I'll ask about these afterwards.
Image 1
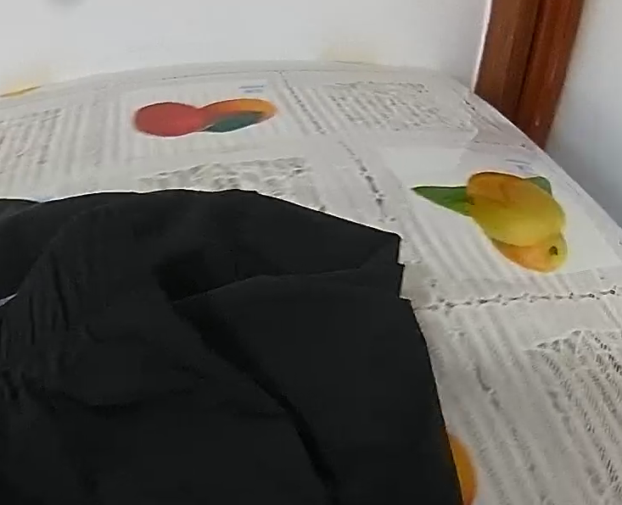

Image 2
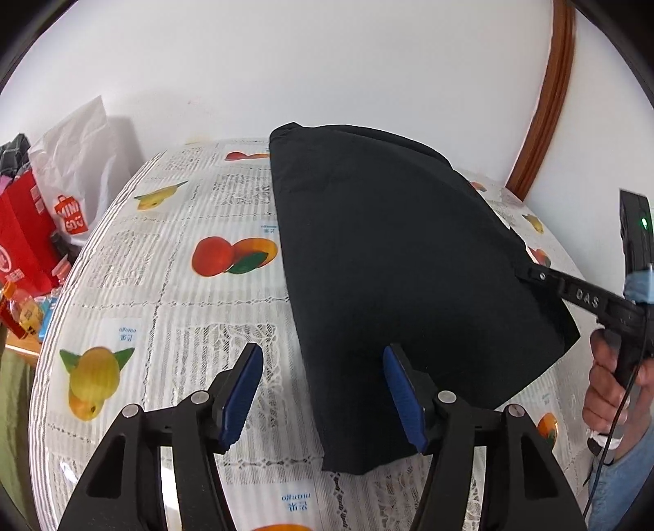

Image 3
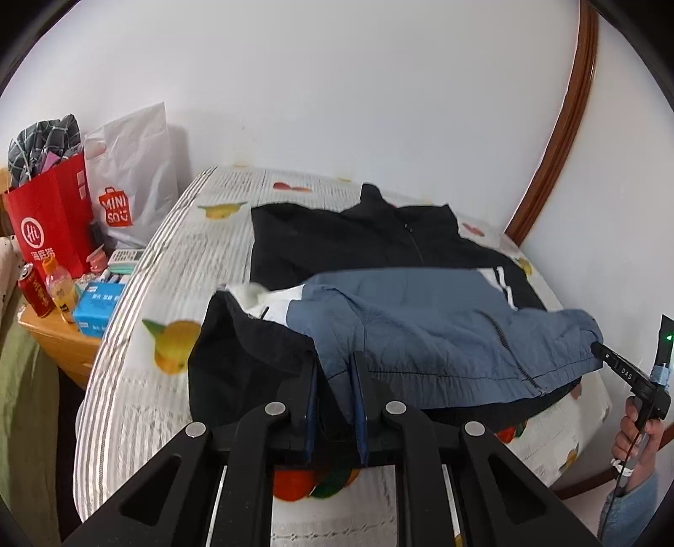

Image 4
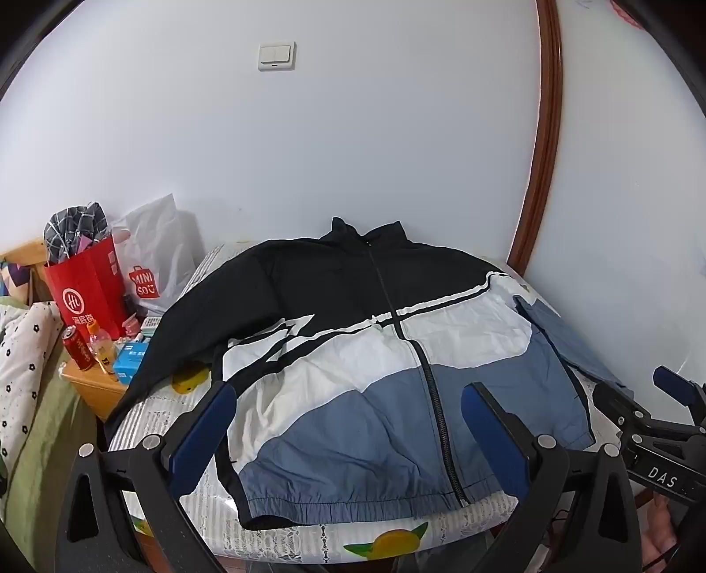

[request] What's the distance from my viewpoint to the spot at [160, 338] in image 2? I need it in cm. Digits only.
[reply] 16
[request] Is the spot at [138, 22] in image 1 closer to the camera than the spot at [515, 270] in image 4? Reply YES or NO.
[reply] YES
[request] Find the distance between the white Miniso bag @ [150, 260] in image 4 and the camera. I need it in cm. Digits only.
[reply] 54
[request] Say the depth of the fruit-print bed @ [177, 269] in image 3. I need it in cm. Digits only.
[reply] 27
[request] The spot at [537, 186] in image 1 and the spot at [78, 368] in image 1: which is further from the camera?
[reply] spot at [537, 186] in image 1
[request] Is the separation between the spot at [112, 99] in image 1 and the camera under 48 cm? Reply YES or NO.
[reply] YES
